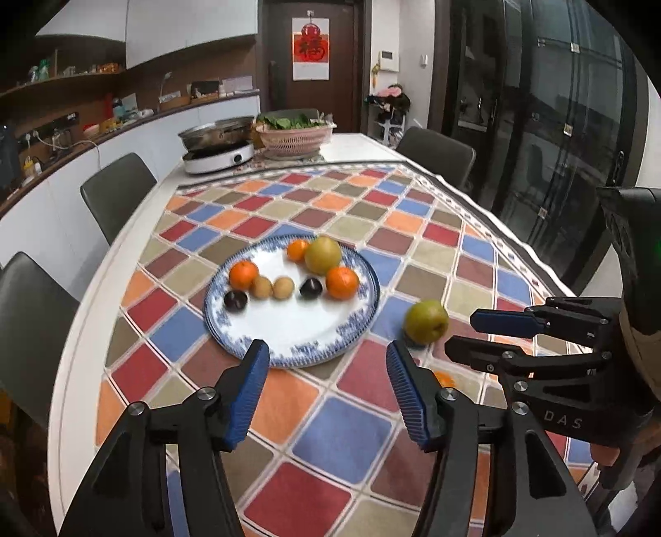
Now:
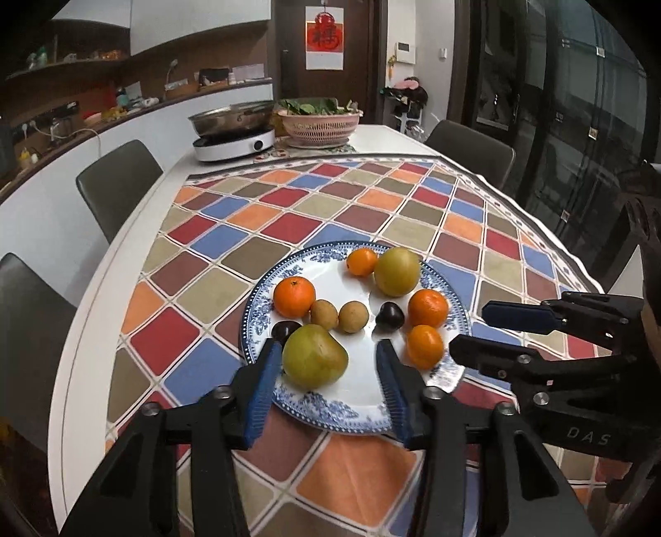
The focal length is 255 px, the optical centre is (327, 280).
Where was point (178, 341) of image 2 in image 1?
[162, 309]
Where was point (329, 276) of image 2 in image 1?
[275, 261]
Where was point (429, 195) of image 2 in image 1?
[379, 196]
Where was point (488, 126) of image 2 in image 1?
[467, 129]
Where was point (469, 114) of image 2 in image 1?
[451, 118]
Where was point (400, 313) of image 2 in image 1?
[318, 285]
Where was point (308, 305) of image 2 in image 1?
[250, 279]
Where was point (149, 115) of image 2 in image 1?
[144, 126]
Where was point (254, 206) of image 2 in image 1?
[228, 211]
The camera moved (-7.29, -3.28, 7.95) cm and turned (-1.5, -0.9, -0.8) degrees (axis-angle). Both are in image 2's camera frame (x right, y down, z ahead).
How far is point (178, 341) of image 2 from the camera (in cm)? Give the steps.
Match in image 1: (162, 309)
Lens distortion: too large to triangulate
Estimated depth ≈ 22.1 cm
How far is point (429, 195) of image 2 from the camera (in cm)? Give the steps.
Match in image 1: (379, 196)
Lens distortion: too large to triangulate
Estimated depth ≈ 45.0 cm
